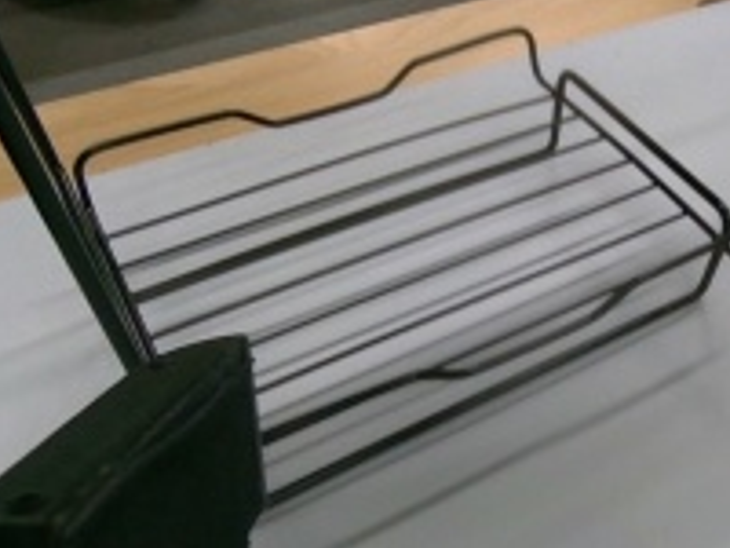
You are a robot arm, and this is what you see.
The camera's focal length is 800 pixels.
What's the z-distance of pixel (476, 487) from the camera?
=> 0.252 meters
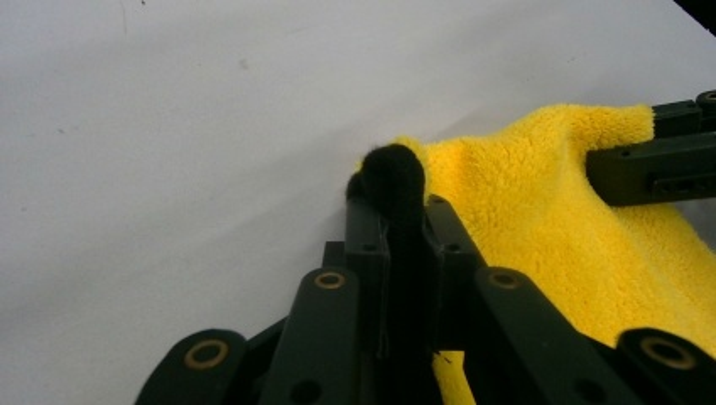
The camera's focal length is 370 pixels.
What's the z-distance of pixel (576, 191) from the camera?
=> 0.135 meters
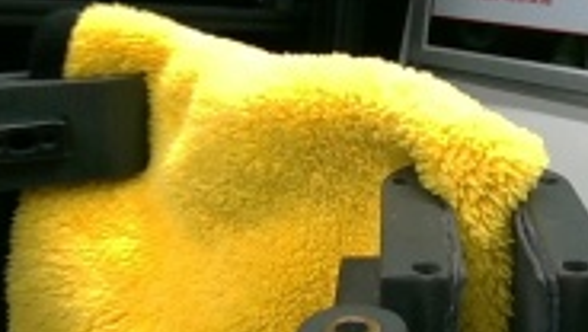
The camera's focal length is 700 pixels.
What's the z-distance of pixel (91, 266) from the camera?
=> 0.178 meters
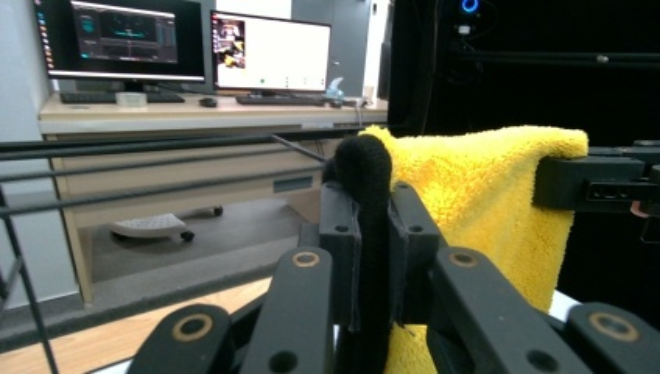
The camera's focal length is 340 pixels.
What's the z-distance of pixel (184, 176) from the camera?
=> 1.374 meters
